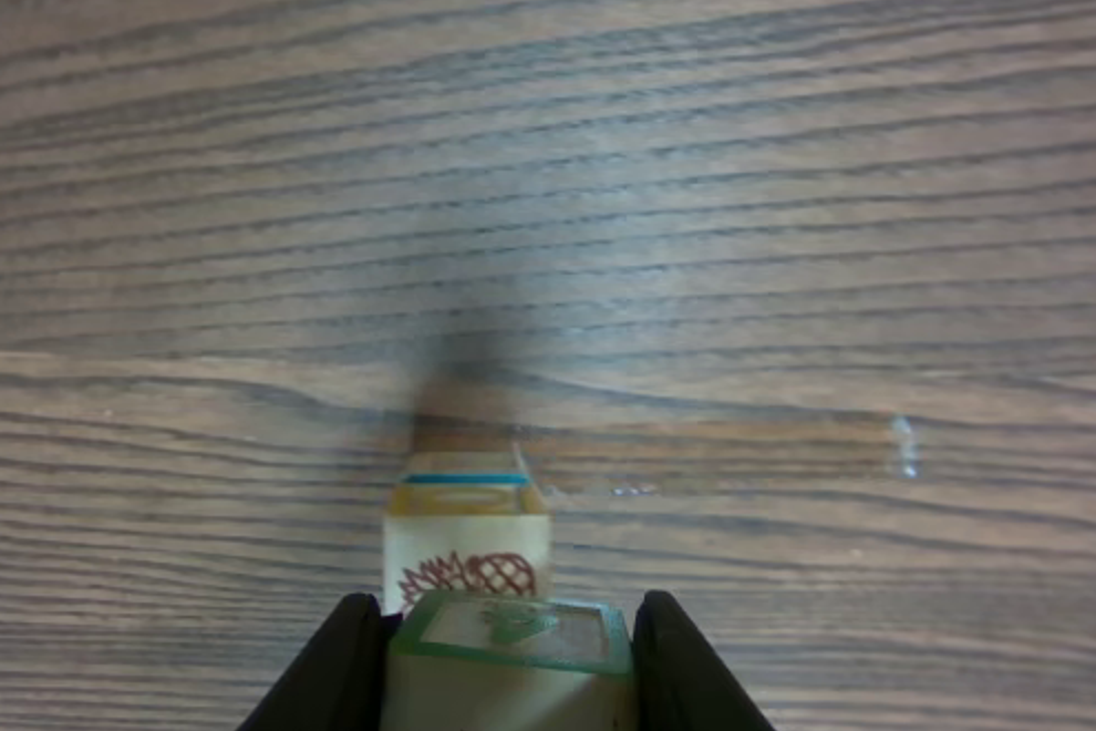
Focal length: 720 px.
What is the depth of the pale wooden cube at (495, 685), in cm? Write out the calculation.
Real span ≈ 2.8 cm
Endpoints: (386, 685), (634, 685)
Span in pixels = 634 − 386 = 248 px
Depth = focal length × real span / span in pixels = 720 × 2.8 / 248 = 8.1 cm
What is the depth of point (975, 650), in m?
0.192
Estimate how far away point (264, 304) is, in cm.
18.6
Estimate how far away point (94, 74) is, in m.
0.183
